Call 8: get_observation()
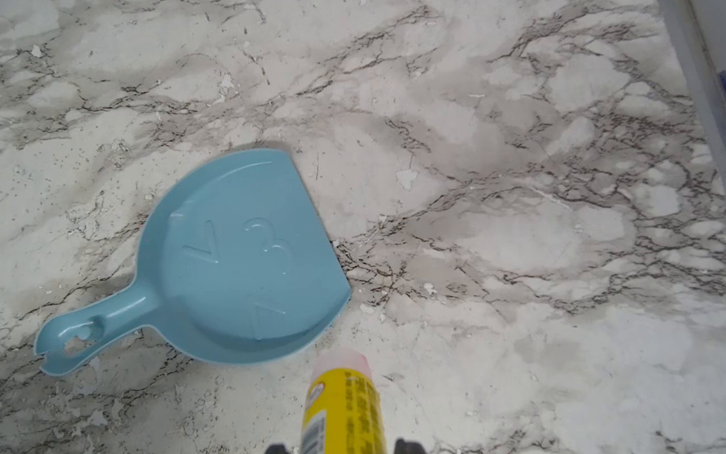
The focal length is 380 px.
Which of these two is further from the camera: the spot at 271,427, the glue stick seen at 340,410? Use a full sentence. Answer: Given the spot at 271,427 and the glue stick seen at 340,410, the farther one from the lens is the spot at 271,427.
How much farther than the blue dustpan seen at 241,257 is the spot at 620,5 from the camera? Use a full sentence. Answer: Along the optical axis, the spot at 620,5 is offset behind the blue dustpan seen at 241,257 by 5 cm.
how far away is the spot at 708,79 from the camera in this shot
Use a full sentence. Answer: In camera coordinates, the spot at 708,79 has a depth of 35 cm.
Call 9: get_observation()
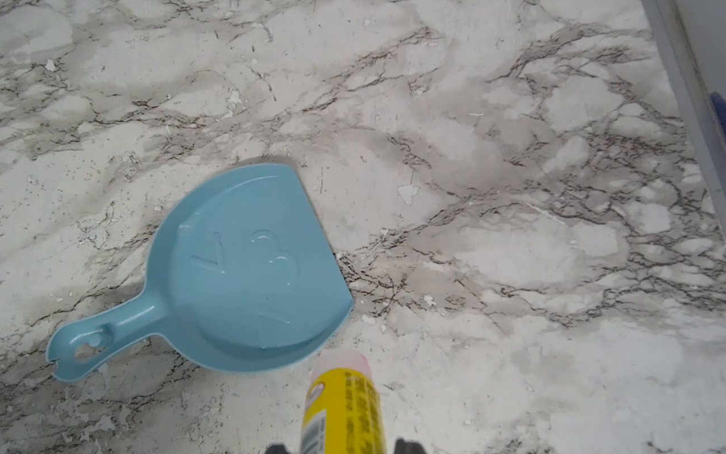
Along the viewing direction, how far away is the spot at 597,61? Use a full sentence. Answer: The spot at 597,61 appears at a camera distance of 33 cm.
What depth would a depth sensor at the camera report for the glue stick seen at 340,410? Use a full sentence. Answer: Measured from the camera, the glue stick seen at 340,410 is 9 cm away.
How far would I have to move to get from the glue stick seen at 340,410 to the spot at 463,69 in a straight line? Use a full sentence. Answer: The glue stick seen at 340,410 and the spot at 463,69 sit about 30 cm from each other.
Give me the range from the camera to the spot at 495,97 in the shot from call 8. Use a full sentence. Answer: The distance from the camera to the spot at 495,97 in the shot from call 8 is 31 cm.
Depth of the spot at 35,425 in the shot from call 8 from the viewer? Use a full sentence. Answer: The camera is separated from the spot at 35,425 in the shot from call 8 by 25 cm.
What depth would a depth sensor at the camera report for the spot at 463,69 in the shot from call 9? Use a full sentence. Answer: The spot at 463,69 in the shot from call 9 appears at a camera distance of 33 cm.
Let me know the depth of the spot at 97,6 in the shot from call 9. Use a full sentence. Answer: From the lens, the spot at 97,6 in the shot from call 9 is about 35 cm away.
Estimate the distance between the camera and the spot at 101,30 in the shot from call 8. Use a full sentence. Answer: The range from the camera to the spot at 101,30 in the shot from call 8 is 33 cm.
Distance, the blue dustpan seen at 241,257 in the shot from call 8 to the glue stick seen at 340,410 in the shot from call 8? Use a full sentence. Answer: The direct distance between the blue dustpan seen at 241,257 in the shot from call 8 and the glue stick seen at 340,410 in the shot from call 8 works out to 21 cm.
